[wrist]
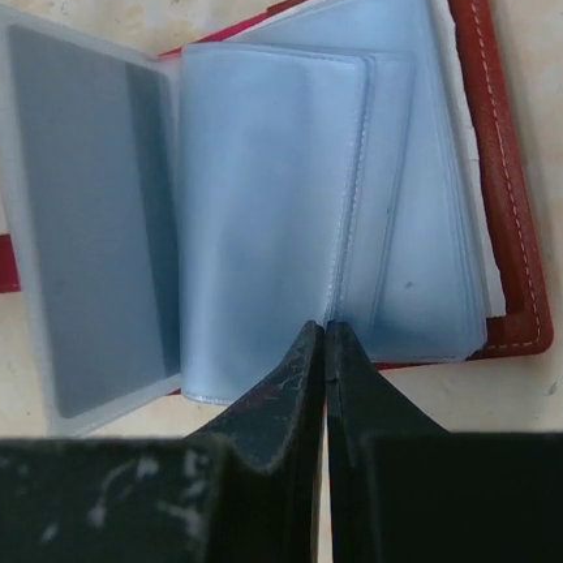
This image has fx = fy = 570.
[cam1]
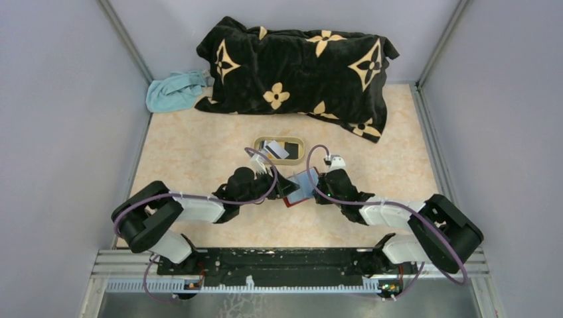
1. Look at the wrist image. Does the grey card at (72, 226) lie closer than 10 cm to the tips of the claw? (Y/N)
Y
